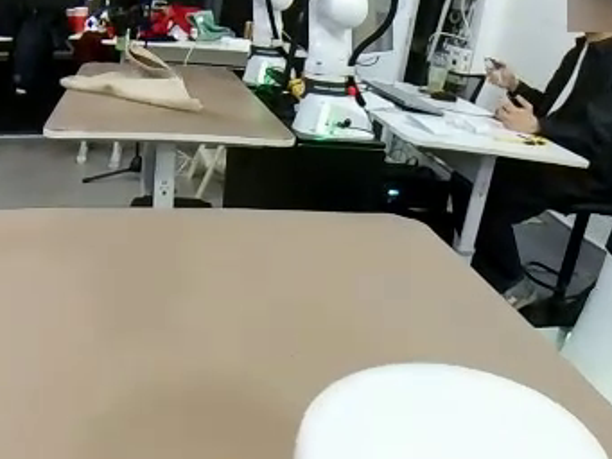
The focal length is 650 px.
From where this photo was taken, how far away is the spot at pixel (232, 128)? Around 1590 mm
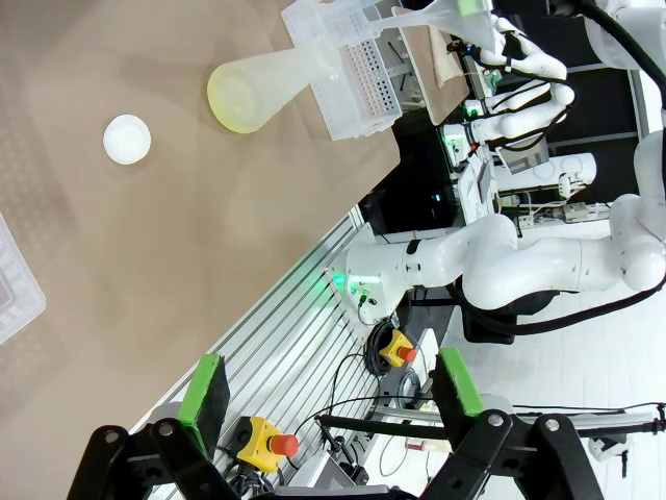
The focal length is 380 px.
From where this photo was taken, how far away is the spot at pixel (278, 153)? Around 551 mm
